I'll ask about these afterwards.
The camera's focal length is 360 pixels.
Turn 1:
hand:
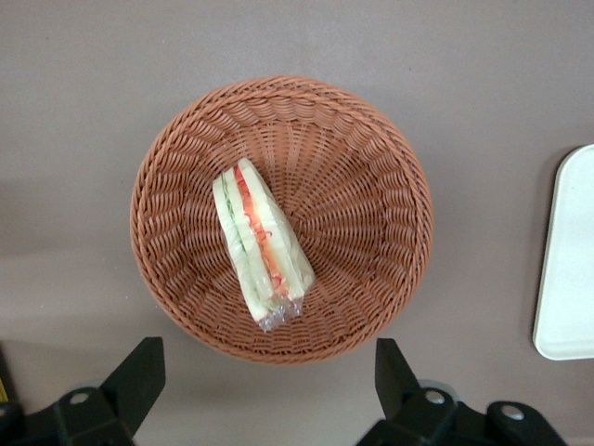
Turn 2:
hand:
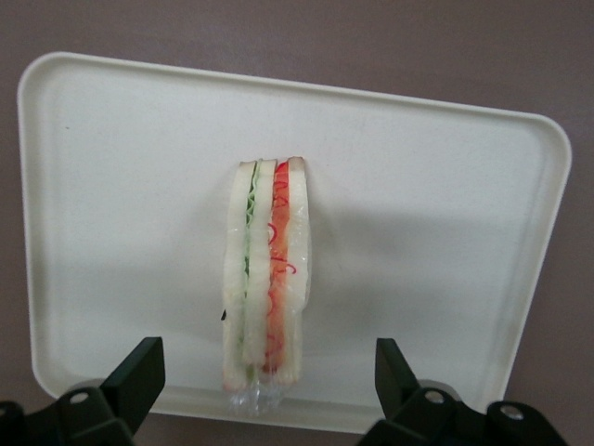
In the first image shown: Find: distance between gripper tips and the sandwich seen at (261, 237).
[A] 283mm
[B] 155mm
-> B
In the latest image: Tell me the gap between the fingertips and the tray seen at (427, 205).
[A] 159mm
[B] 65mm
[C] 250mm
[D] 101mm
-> A
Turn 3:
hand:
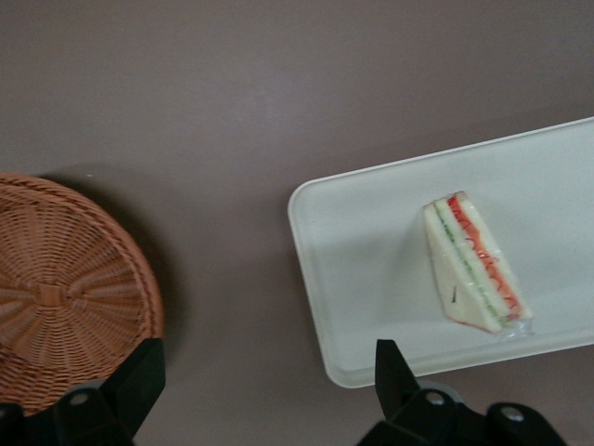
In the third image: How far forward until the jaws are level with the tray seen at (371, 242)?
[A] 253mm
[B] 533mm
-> A
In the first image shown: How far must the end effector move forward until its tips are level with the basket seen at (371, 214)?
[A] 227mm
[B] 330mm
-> A
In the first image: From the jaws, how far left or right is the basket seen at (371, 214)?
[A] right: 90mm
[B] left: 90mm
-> A
